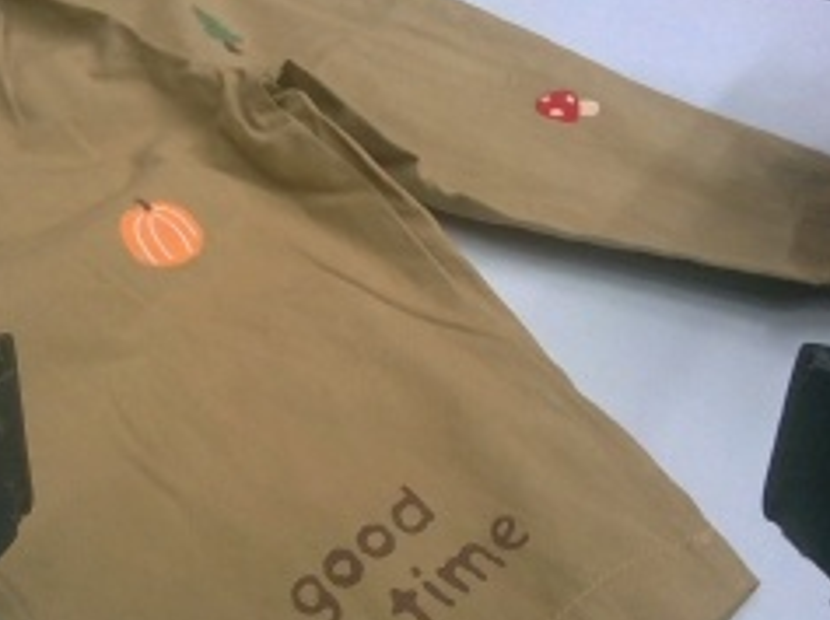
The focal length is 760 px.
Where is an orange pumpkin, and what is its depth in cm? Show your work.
Position in the image: (159, 236)
Endpoints: (120, 234), (201, 234)
Size in the image = 201 - 120 = 81 px
Actual size ≈ 2.5 cm
Depth = focal length * actual size / size in the image = 760 * 2.5 / 81 = 23.5 cm
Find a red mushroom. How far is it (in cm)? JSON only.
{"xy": [569, 106], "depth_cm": 33.9}
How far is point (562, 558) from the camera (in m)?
0.17
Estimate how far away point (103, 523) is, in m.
0.17
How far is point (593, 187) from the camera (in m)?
0.29
